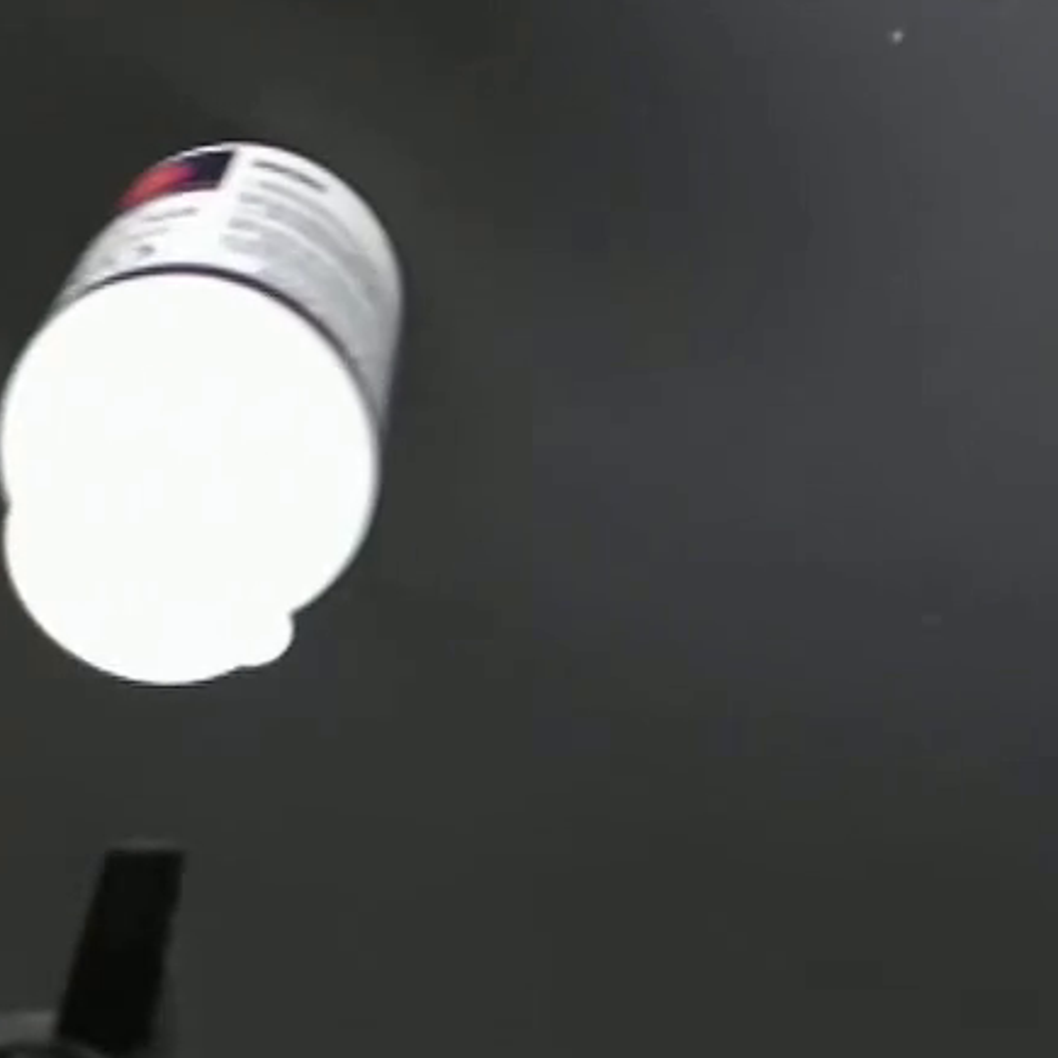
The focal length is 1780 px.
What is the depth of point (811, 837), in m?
0.383
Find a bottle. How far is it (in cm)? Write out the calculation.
Pixel: (190, 431)
Edges: (44, 317), (373, 520)
Apparent size = √((373 − 44)² + (520 − 317)²) = 387 px
Real size ≈ 5.6 cm
Depth = focal length × real size / apparent size = 1780 × 5.6 / 387 = 25.8 cm
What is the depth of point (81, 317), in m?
0.254
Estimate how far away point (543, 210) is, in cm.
31.1
